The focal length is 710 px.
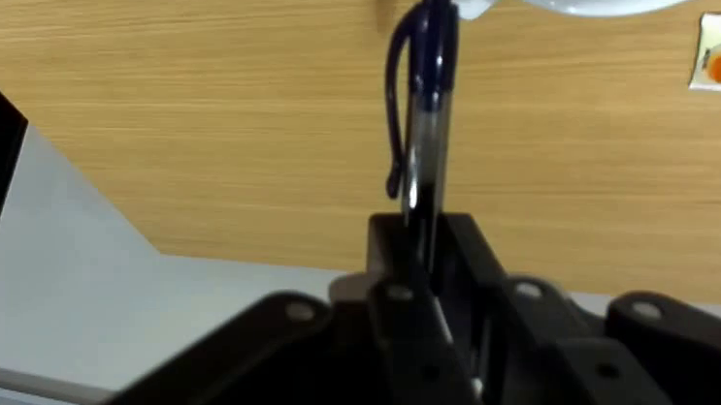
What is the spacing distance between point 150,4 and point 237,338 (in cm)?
37.9

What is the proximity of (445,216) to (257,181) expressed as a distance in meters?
0.469

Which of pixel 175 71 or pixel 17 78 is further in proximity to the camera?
pixel 17 78

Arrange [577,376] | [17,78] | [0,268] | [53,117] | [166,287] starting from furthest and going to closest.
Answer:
[0,268], [166,287], [53,117], [17,78], [577,376]

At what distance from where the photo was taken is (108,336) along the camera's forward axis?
0.819m

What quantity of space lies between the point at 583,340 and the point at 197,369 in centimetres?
5.8

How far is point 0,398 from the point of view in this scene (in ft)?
2.624

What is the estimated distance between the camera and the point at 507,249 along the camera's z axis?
633mm

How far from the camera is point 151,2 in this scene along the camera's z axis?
1.439ft

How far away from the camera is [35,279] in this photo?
35.20 inches

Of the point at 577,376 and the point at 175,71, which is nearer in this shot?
the point at 577,376

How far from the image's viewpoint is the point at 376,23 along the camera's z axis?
41.9 centimetres

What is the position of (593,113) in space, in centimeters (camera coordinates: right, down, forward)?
(14.2, -5.5, 45.2)

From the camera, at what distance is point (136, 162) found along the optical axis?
0.633 meters

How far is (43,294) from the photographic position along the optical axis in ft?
2.883

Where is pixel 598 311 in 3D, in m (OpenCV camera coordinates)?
(0.218, 0.101, 0.689)

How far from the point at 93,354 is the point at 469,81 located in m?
0.583

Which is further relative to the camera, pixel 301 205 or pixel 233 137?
pixel 301 205

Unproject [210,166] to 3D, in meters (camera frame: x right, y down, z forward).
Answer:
(-0.132, -0.032, 0.613)

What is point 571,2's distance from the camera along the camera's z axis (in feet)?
0.848

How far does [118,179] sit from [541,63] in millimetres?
424

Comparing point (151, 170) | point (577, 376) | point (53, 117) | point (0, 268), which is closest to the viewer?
point (577, 376)

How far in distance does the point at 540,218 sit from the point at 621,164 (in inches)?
3.80
